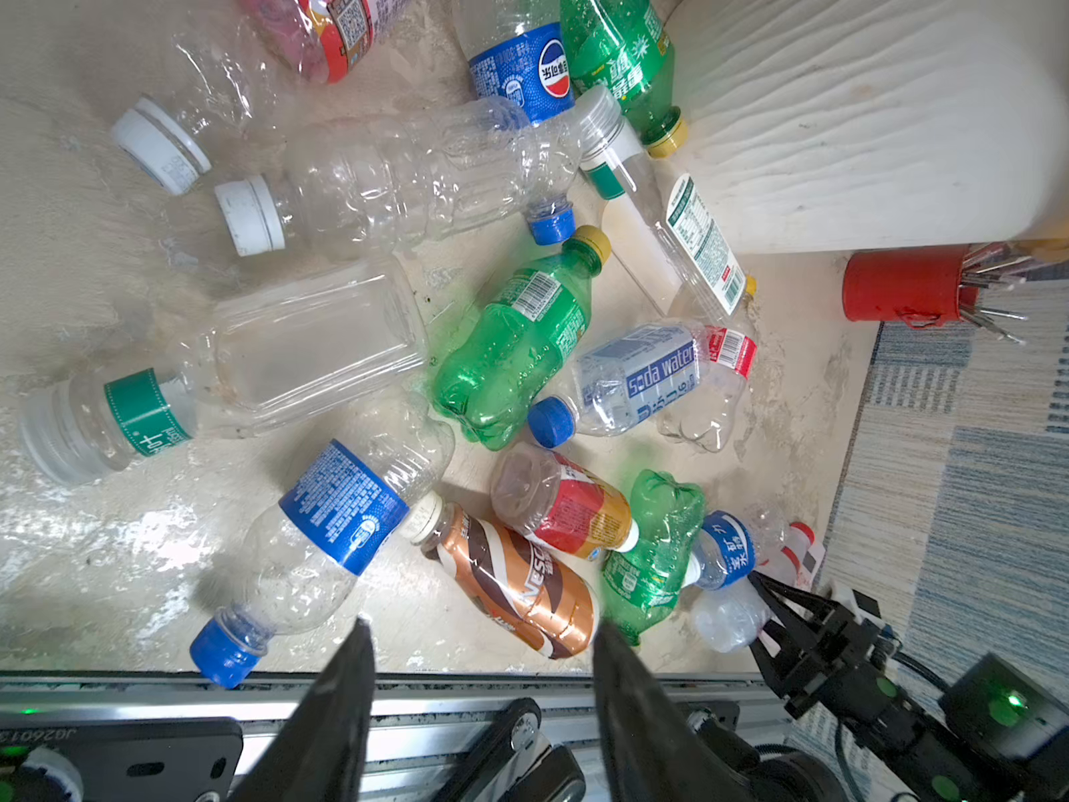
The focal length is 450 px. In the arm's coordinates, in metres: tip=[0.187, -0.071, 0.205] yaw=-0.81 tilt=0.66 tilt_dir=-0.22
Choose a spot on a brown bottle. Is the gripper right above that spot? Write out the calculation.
Brown bottle: at (518, 586)
Where the gripper would land: (290, 448)
Error right in the picture ≈ 0.122 m
Error up in the picture ≈ -0.090 m
Picture right, in the arm's axes = (cos(yaw), sin(yaw)) = (cos(-0.81), sin(-0.81)) = (0.689, -0.724)
Picture up, in the arm's axes = (-sin(yaw), cos(yaw)) = (0.724, 0.689)
Move = error right × picture right + error up × picture up = 0.122 × (0.689, -0.724) + (-0.090) × (0.724, 0.689) = (0.019, -0.150) m
New position = tip + move = (0.187, -0.071) + (0.019, -0.150) = (0.206, -0.221) m
Distance to move = √(0.019² + (-0.150)²) = 0.151 m
Lined up (within 0.02 m)? 0.151 ≥ 0.02, so no
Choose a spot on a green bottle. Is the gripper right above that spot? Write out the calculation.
Green bottle: at (496, 371)
Where the gripper would land: (290, 448)
Error right in the picture ≈ 0.106 m
Error up in the picture ≈ 0.040 m
Picture right, in the arm's axes = (cos(yaw), sin(yaw)) = (cos(-0.81), sin(-0.81)) = (0.689, -0.724)
Picture up, in the arm's axes = (-sin(yaw), cos(yaw)) = (0.724, 0.689)
Move = error right × picture right + error up × picture up = 0.106 × (0.689, -0.724) + 0.040 × (0.724, 0.689) = (0.102, -0.049) m
New position = tip + move = (0.187, -0.071) + (0.102, -0.049) = (0.289, -0.120) m
Distance to move = √(0.102² + (-0.049)²) = 0.113 m
Lined up (within 0.02 m)? 0.113 ≥ 0.02, so no
